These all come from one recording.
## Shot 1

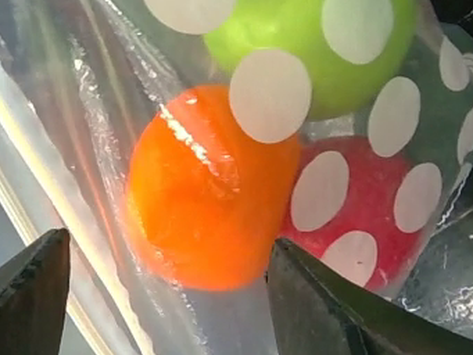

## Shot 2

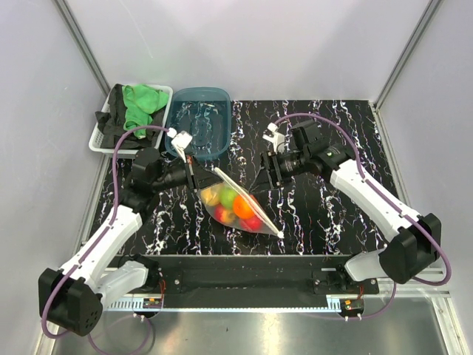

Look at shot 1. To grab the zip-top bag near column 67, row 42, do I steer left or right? Easy: left.
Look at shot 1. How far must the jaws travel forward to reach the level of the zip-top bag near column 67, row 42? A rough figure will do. The zip-top bag near column 67, row 42: 4 cm.
